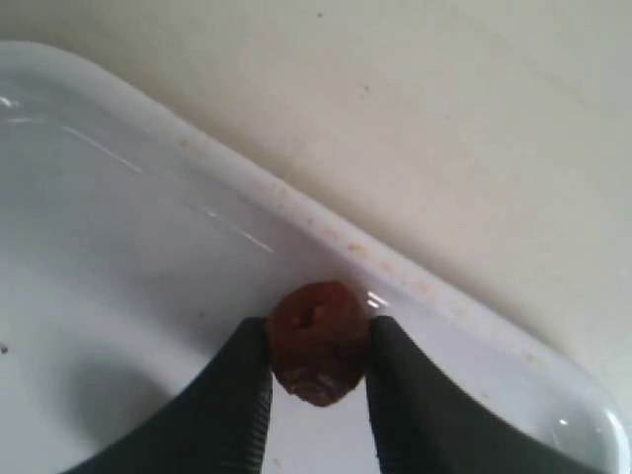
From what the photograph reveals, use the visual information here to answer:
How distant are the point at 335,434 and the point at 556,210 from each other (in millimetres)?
81

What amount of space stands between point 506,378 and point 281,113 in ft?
0.29

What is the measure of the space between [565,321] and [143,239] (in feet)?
0.36

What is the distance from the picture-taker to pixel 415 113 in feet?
0.38

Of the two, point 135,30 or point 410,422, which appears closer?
point 410,422

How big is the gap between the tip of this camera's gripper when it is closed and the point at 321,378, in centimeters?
1.3

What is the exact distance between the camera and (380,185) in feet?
0.39

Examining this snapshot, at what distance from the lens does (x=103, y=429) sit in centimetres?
13.2

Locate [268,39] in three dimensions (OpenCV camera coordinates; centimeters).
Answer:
(-1.1, -4.1, 11.3)

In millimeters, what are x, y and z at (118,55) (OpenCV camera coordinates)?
(-45, -38, 114)

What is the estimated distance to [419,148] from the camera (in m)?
0.12

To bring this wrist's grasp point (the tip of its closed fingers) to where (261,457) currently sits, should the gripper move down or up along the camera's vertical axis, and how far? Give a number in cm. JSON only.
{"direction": "down", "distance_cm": 1.8}

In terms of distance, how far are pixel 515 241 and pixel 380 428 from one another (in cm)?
5.6

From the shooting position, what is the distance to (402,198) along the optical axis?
0.394 feet

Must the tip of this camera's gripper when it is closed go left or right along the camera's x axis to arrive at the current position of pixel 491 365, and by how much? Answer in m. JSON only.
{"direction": "right", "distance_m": 0.044}

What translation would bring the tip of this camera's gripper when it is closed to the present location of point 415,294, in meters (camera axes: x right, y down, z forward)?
(0.024, -0.015, 0.001)

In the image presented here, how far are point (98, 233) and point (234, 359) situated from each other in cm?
5.3

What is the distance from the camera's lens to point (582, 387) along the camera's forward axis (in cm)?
12.3

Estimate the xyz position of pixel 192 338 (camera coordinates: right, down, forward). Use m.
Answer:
(-0.032, 0.031, 0.127)

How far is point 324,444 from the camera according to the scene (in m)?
0.13

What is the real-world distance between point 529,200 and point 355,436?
7.7 cm

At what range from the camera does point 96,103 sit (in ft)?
0.37

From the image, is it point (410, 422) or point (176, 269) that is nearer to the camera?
point (410, 422)

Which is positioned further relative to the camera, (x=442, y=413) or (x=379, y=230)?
(x=379, y=230)

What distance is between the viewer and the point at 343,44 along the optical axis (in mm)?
113
